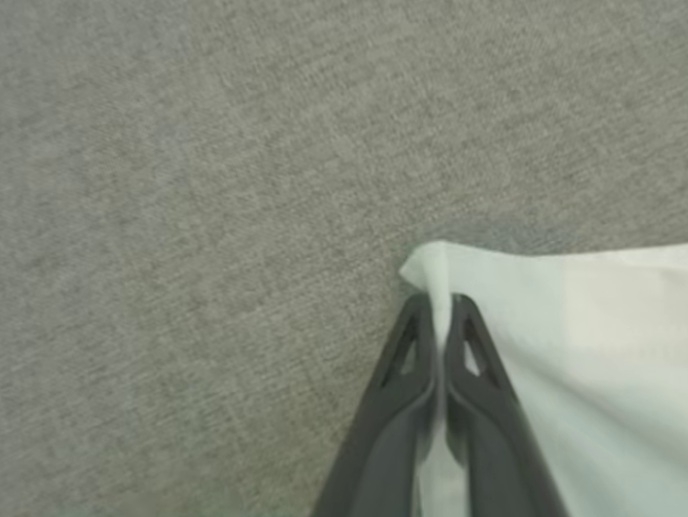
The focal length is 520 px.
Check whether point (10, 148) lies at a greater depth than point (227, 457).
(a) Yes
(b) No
a
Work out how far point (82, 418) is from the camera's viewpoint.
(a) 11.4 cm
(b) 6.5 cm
a
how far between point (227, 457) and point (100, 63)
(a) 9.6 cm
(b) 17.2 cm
a
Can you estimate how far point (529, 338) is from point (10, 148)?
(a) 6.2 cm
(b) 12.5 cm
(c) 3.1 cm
b
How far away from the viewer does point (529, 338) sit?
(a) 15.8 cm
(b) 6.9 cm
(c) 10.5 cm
c
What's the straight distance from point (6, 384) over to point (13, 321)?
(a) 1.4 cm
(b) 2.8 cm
a
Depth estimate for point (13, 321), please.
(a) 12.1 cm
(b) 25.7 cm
a
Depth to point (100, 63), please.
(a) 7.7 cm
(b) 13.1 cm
b
